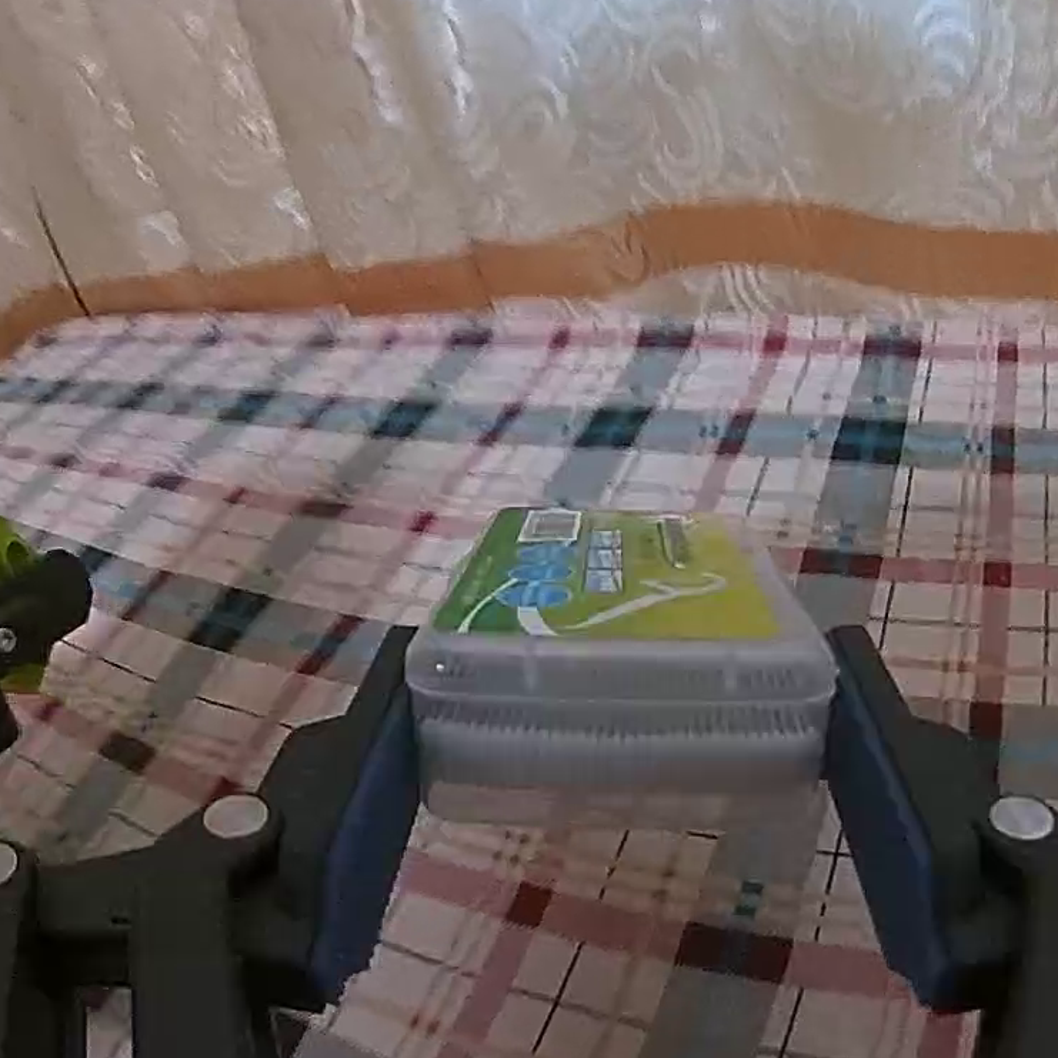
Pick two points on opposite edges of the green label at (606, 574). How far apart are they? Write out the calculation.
Actual size ≈ 4.3 cm
Endpoints: (462, 569), (759, 581)
Size in pixels = sqrt((759 - 462)^2 + (581 - 569)^2) = 297 px
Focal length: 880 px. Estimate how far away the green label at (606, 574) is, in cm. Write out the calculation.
Depth = focal length * actual size / size in pixels = 880 * 4.3 / 297 = 12.7 cm
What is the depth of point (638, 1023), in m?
0.132
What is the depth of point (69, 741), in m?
0.205
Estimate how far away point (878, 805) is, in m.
0.084
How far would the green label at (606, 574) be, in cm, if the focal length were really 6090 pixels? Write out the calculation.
Depth = focal length * actual size / size in pixels = 6090 * 4.3 / 297 = 88.2 cm
